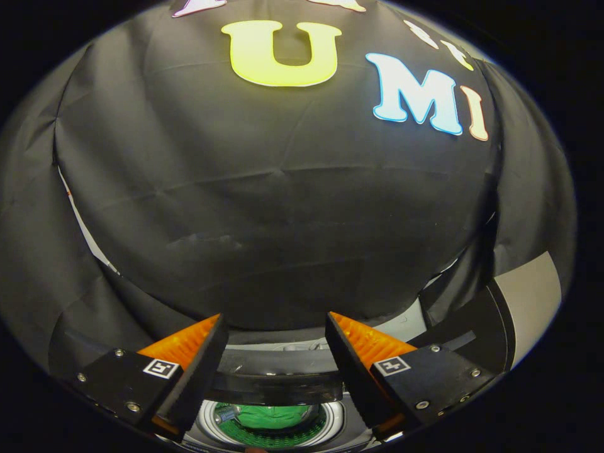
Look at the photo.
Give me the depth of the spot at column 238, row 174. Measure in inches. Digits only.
20
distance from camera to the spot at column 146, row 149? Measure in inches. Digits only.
14
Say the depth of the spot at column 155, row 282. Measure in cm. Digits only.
54
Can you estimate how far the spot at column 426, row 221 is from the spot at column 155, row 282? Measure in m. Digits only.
1.04
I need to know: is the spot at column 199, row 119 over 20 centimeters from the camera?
Yes
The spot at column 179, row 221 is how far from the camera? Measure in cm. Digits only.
50
